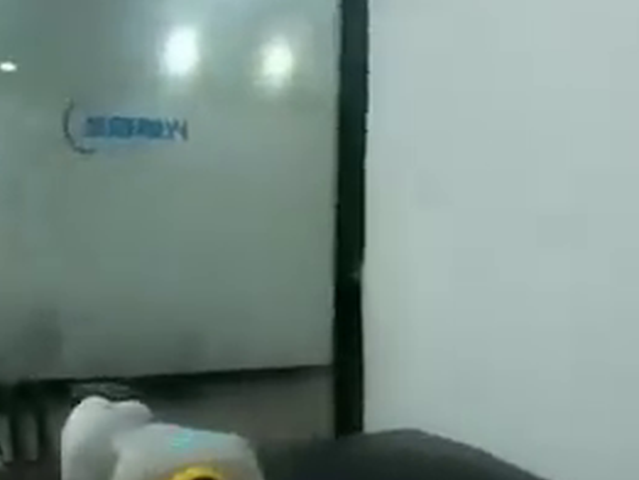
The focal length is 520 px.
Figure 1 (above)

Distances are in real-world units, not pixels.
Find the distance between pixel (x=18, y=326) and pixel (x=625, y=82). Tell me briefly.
About 97.7 cm.
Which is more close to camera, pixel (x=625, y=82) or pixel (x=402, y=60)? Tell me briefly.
It's pixel (x=625, y=82).
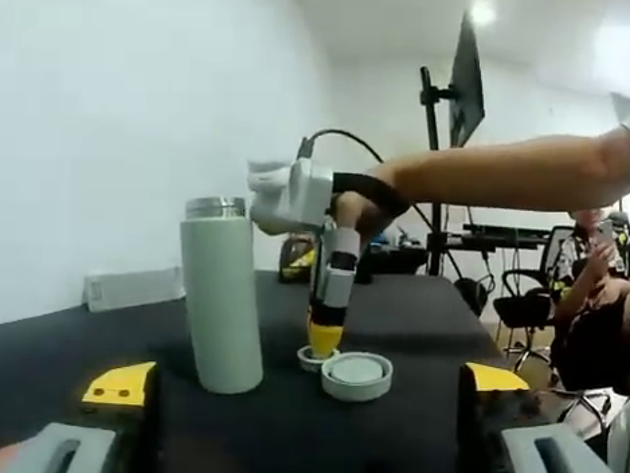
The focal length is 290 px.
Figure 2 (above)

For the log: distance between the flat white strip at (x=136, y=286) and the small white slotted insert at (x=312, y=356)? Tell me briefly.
Estimated: 36.2 cm.
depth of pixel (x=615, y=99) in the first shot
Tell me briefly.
Close to 47.9 cm.
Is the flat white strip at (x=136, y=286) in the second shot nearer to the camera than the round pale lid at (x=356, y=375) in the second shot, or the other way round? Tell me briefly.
The round pale lid is closest.
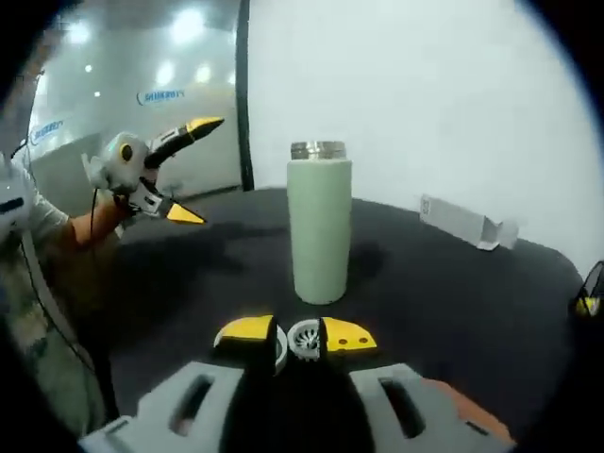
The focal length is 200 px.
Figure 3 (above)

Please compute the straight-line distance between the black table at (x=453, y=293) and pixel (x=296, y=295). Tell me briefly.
I'd say 19.9 cm.
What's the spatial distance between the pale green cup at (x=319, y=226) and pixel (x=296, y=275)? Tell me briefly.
The distance is about 6.6 cm.
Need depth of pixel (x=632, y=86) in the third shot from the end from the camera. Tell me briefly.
Somewhere near 45.8 cm.
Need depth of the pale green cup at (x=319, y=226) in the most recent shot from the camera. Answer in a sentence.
The camera is 17.3 cm from the pale green cup at (x=319, y=226) in the most recent shot.
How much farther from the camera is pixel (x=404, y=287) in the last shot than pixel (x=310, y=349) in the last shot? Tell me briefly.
Pixel (x=404, y=287) in the last shot is farther by 7.2 cm.
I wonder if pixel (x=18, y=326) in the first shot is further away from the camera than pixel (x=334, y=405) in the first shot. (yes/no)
no
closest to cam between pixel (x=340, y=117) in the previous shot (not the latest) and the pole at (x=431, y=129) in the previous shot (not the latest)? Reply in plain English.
Closer: the pole at (x=431, y=129) in the previous shot (not the latest)
